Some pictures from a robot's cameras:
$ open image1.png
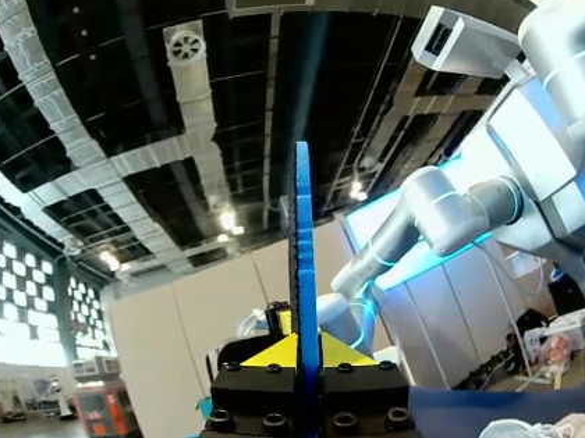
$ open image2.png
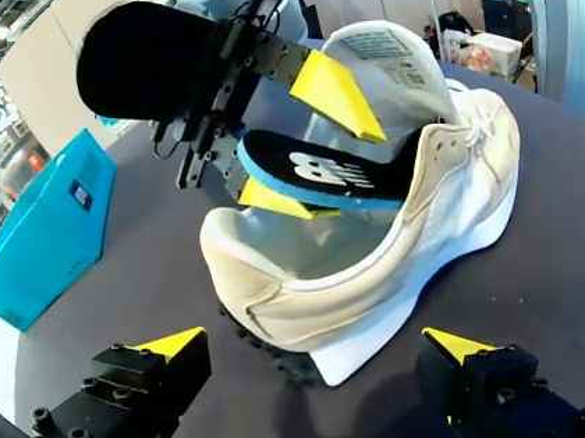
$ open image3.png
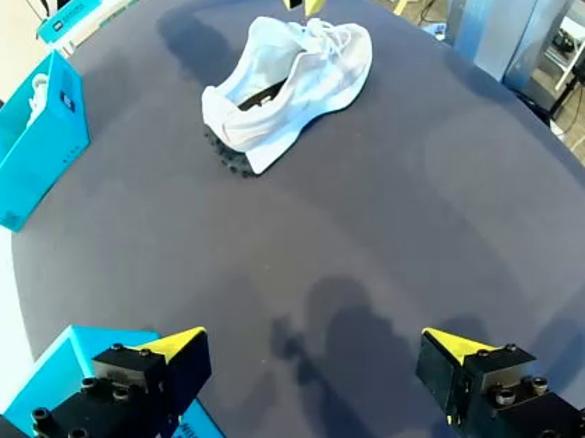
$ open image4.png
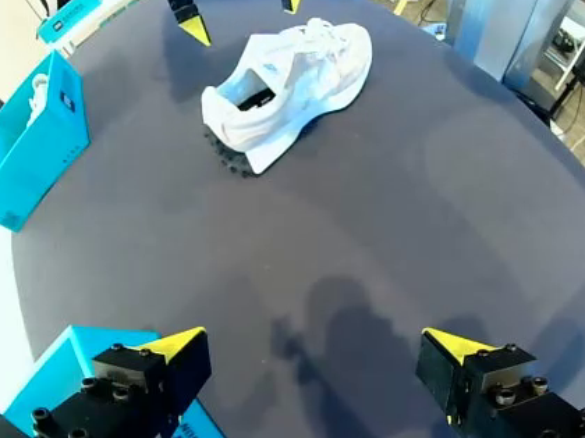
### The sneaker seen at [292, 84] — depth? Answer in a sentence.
It's about 0.31 meters away.

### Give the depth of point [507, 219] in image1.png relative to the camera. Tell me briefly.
0.58 meters, roughly.

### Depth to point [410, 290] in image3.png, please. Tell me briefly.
About 0.30 meters.

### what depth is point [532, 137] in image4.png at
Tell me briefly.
0.32 meters or so.

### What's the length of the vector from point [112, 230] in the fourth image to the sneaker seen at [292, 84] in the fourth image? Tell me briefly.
roughly 0.34 meters

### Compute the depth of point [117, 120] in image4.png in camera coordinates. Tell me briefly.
Approximately 0.49 meters.

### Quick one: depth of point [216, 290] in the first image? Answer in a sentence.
Its depth is about 2.40 meters.

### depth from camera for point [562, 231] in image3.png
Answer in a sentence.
I'd say 0.27 meters.

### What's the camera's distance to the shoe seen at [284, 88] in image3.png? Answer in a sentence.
The shoe seen at [284, 88] in image3.png sits about 0.31 meters away.

